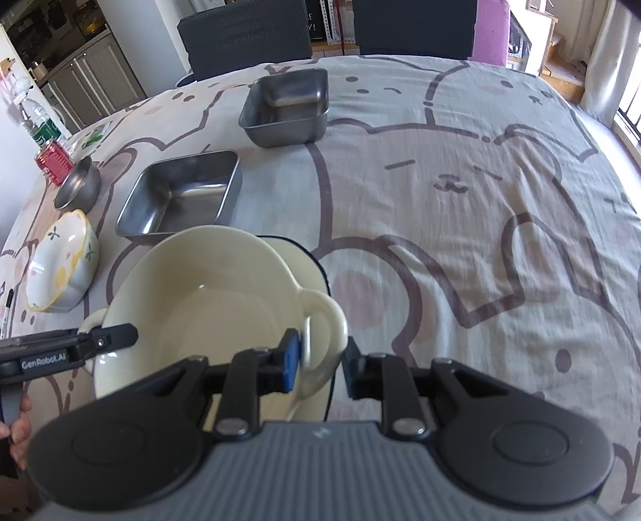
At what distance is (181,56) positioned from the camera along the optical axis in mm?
1563

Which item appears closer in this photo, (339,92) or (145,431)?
(145,431)

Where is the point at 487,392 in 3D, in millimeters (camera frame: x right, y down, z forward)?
(46, 33, 69)

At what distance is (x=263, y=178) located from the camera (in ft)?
1.051

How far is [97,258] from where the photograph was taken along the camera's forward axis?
0.299 m

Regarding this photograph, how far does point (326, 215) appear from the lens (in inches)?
11.23

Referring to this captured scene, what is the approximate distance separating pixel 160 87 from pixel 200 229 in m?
2.415

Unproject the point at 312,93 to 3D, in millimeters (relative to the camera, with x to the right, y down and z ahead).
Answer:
(-12, -257, 372)

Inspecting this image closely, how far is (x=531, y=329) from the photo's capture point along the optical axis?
0.677 ft

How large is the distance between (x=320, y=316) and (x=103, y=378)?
0.163 metres

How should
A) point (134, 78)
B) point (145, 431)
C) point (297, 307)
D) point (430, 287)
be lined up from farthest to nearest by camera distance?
point (134, 78) > point (430, 287) > point (297, 307) > point (145, 431)

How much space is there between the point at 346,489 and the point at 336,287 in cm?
21.0

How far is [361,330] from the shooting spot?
9.07 inches

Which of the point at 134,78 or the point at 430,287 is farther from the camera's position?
the point at 134,78

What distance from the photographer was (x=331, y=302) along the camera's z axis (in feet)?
0.472

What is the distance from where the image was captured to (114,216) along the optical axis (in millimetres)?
338

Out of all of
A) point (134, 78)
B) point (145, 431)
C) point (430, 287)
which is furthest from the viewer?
point (134, 78)

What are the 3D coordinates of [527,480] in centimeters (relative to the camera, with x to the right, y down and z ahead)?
(3.8, 3.8, 3.4)

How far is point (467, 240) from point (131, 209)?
35.3 cm

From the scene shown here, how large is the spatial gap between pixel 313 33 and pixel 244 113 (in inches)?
71.49

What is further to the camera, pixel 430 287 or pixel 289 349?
pixel 430 287

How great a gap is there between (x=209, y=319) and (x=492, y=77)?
1.863 ft

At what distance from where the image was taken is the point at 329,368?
127 millimetres
